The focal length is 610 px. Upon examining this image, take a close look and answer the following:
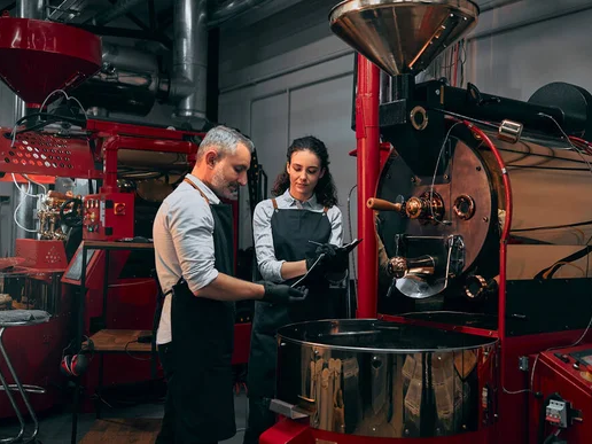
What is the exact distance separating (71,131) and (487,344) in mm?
3484

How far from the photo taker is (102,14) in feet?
20.6

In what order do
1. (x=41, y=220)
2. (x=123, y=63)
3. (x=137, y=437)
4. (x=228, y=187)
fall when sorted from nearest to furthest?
(x=228, y=187)
(x=137, y=437)
(x=41, y=220)
(x=123, y=63)

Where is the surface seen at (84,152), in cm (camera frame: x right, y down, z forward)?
(-147, -49, 427)

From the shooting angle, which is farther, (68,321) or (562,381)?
(68,321)

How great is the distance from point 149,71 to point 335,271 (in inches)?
171

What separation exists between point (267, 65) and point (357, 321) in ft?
16.3

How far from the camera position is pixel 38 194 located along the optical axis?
529cm

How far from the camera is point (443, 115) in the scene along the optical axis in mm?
1913

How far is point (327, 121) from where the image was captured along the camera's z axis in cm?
564

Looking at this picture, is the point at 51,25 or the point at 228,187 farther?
the point at 51,25

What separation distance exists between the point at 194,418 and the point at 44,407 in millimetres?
2392

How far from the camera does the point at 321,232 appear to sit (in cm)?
262

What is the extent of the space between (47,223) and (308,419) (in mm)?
3406

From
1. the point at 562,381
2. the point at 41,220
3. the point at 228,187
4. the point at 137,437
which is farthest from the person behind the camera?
the point at 41,220

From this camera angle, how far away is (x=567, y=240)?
6.54ft

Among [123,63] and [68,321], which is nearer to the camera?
[68,321]

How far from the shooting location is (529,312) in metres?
1.84

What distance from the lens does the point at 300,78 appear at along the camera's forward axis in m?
6.04

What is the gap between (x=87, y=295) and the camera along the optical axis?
4092 millimetres

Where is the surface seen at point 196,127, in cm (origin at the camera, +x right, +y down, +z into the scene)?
(-91, -86, 561)

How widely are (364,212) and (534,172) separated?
43.5 inches

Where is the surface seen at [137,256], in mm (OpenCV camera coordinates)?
(-1143, 248, 4424)
